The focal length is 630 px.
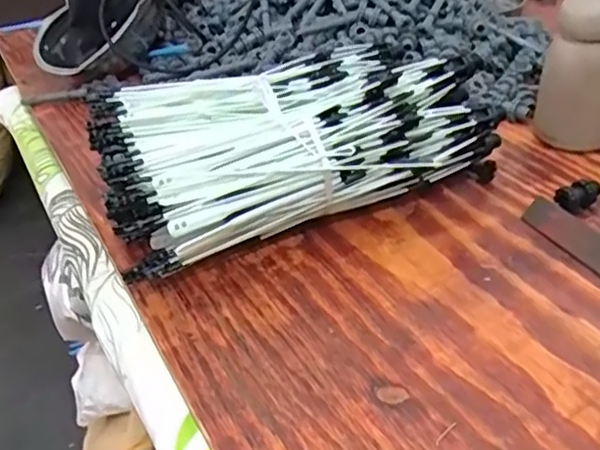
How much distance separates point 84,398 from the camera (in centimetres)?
92.3

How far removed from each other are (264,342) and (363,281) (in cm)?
9.9

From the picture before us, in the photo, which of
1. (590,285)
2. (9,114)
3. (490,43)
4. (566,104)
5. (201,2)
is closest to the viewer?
(590,285)

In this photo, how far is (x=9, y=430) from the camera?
1404 millimetres

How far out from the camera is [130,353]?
505 mm

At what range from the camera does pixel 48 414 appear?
1.412 meters

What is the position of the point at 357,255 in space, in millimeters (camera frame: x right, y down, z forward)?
(50, 27, 548)

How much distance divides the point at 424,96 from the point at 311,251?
16.5 cm

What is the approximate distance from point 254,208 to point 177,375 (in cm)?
14.0

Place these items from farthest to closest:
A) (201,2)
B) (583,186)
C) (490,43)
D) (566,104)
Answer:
1. (201,2)
2. (490,43)
3. (566,104)
4. (583,186)

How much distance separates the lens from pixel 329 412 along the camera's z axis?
41.9 centimetres

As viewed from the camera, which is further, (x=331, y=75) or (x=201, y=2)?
(x=201, y=2)

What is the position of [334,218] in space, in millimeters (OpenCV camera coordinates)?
(31, -6, 583)

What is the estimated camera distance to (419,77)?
1.812 feet

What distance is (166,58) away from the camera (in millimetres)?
899

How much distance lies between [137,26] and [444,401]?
27.58 inches

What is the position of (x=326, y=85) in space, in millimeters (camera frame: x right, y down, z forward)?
(26, -139, 634)

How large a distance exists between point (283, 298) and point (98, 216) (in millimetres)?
231

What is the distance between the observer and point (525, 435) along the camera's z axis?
1.282 ft

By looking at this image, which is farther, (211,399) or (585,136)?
(585,136)

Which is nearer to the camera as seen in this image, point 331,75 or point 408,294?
point 408,294

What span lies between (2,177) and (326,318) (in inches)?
80.43

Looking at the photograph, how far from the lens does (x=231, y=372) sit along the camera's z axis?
0.454 m
